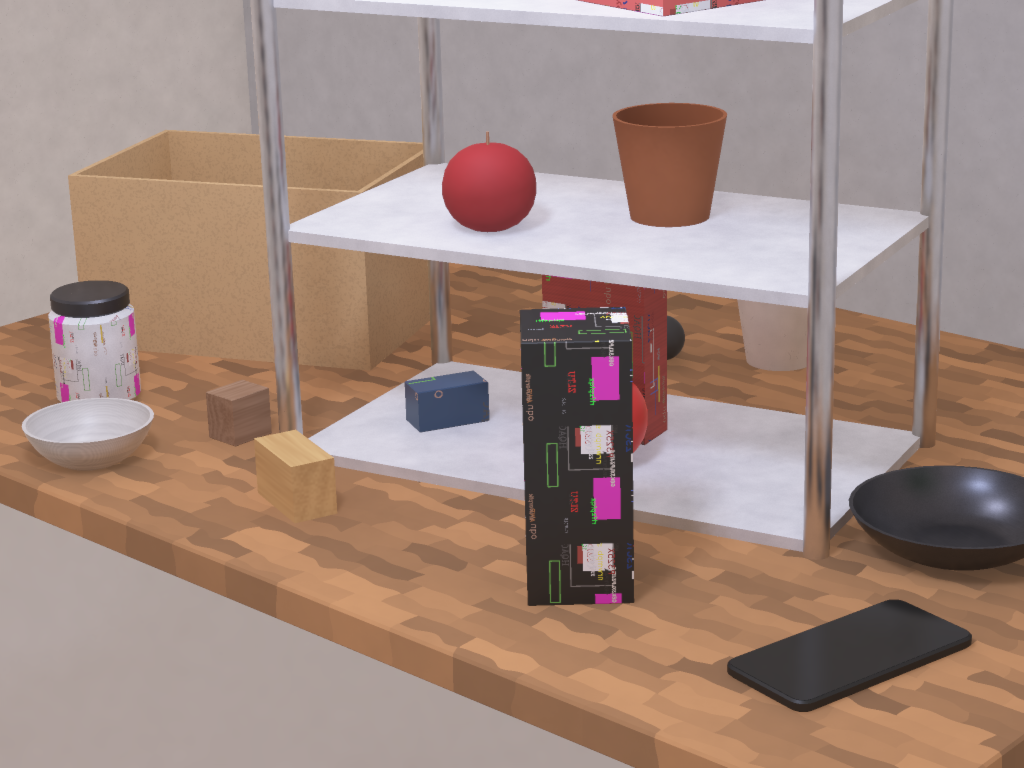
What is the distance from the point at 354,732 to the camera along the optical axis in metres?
3.16

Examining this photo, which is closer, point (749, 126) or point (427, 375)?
point (427, 375)

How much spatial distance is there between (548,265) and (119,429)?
439mm

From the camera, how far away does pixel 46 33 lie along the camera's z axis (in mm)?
4871

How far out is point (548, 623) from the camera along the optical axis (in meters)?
1.47

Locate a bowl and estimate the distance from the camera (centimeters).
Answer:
(945, 515), 161.0 centimeters

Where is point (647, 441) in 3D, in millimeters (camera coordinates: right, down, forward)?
(112, 47, 1759)

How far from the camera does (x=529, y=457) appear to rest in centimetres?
145.8

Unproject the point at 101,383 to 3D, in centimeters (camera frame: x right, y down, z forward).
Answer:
(-36.3, 0.0, 188.7)

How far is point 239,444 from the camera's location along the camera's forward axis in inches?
71.22

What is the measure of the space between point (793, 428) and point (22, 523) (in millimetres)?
2458

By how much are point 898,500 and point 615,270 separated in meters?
0.28

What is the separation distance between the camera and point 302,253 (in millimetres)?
1967

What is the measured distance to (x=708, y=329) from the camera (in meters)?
2.07

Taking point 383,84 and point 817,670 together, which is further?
point 383,84

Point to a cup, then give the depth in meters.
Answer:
[669,161], 1.659 meters

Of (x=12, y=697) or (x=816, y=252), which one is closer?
(x=816, y=252)

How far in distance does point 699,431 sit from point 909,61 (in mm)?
2384

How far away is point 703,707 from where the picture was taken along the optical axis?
134.9 cm
